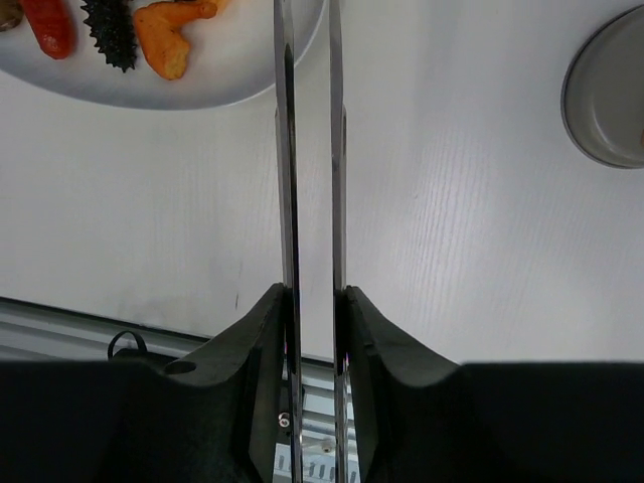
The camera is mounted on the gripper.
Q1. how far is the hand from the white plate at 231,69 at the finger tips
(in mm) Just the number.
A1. 229

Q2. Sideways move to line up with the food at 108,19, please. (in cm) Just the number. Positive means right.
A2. -15.9

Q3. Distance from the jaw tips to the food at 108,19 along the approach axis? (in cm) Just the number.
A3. 23.0

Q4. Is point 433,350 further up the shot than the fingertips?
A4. no

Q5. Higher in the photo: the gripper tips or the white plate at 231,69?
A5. the white plate at 231,69

